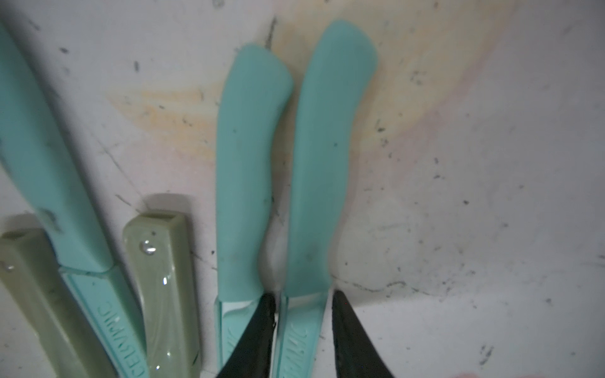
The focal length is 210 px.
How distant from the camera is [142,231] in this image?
7.5 cm

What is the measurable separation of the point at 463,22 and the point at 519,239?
0.256 feet

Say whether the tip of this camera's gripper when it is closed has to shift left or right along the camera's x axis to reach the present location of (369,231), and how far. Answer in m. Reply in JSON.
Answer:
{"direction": "right", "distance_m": 0.027}

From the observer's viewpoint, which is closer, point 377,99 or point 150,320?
point 377,99

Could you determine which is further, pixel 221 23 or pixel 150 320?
pixel 150 320

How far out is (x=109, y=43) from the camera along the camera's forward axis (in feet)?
0.209

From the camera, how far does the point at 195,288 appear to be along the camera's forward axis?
9.5 cm

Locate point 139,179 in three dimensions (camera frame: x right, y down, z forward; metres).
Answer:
(-0.059, -0.002, 0.078)

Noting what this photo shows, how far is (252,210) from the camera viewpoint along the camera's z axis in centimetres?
7.1

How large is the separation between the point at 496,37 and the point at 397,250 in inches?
2.80

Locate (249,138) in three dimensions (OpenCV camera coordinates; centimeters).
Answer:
(-1.5, -1.3, 6.3)

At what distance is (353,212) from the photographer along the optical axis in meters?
0.081

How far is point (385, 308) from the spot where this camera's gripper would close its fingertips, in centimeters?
3.8

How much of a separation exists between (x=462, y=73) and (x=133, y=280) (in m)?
0.145

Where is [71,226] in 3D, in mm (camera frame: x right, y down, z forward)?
(-81, 14, 75)

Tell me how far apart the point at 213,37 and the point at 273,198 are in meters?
0.051

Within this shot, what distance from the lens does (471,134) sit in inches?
2.78

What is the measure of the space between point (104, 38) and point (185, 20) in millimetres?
26

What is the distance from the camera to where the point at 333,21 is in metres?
0.060

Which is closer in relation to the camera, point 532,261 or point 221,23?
point 221,23

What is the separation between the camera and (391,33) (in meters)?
0.062

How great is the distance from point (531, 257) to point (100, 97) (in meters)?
0.169

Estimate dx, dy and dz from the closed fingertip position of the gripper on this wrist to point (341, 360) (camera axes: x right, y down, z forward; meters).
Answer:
(0.015, 0.010, -0.016)

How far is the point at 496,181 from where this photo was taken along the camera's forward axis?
76 mm

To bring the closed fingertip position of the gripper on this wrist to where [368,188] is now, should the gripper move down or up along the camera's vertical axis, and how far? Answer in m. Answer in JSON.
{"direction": "up", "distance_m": 0.050}
